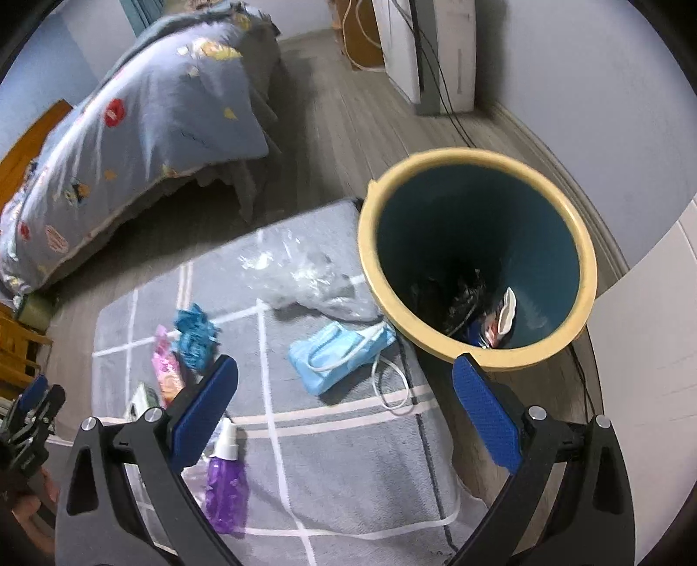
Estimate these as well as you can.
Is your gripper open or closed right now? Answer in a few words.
It is open.
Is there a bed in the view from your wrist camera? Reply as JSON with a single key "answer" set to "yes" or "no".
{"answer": "yes"}
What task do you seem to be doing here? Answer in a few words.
Putting trash into a bin.
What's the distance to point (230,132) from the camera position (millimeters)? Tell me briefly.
Point (230,132) lies at roughly 470 mm from the camera.
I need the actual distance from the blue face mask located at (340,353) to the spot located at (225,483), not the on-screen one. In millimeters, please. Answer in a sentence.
The direct distance between the blue face mask located at (340,353) and the spot located at (225,483) works out to 177 mm.
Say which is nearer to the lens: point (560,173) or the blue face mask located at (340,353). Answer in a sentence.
Point (560,173) and the blue face mask located at (340,353) differ in depth, and the closer of them is the blue face mask located at (340,353).
